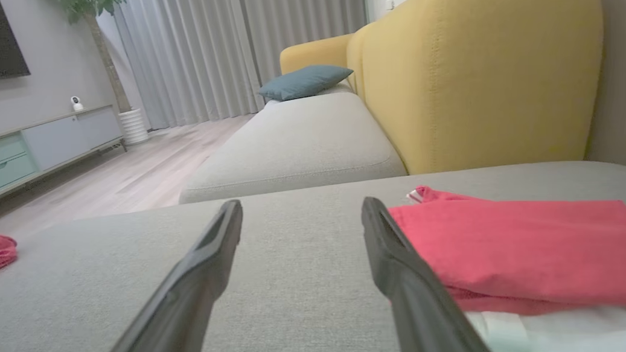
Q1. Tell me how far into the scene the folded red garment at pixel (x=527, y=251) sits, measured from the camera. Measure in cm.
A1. ~22.3 cm

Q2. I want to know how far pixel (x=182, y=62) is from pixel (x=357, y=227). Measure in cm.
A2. ~409.7 cm

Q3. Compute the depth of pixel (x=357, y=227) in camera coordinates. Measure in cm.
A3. ~34.0 cm

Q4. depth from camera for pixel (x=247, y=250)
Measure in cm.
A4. ~33.5 cm

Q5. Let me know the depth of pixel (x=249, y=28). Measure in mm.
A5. ~3587 mm

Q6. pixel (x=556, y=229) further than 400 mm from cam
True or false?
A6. false

